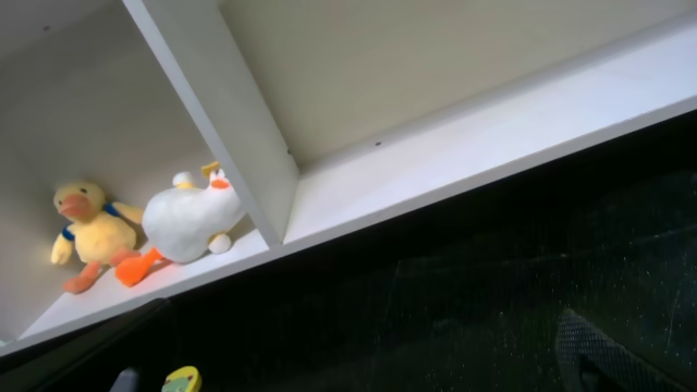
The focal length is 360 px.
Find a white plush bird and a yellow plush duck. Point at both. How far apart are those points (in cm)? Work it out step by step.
White plush bird: at (192, 213), depth ≈ 33.9 cm
Yellow plush duck: at (100, 234), depth ≈ 42.9 cm
Gap in the image plane ≈ 15.4 cm
Depth gap = 42.9 - 33.9 = 9.0 cm
Straight-line distance = √(gap in the image plane² + depth gap²) = √(15.4² + 9.0²) = 17.8 cm
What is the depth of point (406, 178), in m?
0.342
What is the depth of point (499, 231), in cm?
35.9
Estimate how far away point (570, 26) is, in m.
0.451
